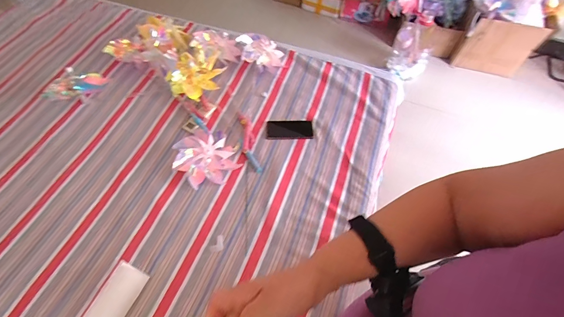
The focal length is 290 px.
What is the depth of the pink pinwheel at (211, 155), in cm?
92.3
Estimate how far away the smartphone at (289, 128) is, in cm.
102.7
